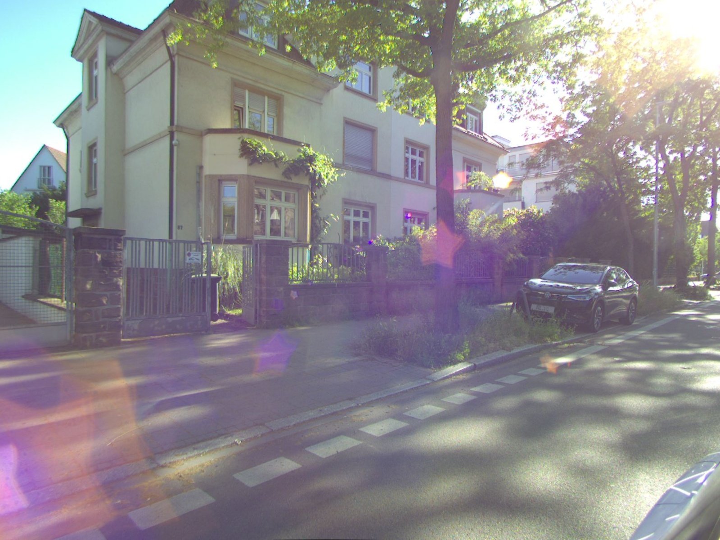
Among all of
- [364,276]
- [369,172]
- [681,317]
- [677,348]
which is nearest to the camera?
[677,348]

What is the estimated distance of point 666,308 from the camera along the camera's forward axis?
591 inches

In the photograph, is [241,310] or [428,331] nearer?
[428,331]

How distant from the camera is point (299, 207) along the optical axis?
14697mm

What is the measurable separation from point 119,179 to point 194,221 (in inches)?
184

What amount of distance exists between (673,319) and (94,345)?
1505 cm

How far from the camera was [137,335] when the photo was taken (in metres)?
7.40

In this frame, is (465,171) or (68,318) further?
(465,171)

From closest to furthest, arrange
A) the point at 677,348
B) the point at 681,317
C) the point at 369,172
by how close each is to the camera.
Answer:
the point at 677,348, the point at 681,317, the point at 369,172

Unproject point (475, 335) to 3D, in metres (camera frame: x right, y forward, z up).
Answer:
(2.01, 8.08, -1.10)

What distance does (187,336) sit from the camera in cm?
763

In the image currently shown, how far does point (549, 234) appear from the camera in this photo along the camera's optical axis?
80.2 feet

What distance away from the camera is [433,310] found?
8981mm

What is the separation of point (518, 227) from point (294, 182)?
48.4ft

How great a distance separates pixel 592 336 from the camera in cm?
1048

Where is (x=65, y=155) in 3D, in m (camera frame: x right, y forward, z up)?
(-14.47, 20.85, 5.43)

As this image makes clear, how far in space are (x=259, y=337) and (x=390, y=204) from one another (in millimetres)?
13147

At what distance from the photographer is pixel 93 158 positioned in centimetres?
1647

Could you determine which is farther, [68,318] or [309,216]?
[309,216]

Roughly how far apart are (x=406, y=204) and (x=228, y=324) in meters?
13.0

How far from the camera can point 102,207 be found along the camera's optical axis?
15195mm

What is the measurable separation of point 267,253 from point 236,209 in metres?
4.59

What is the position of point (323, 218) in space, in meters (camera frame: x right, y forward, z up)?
(-1.38, 16.55, 1.85)
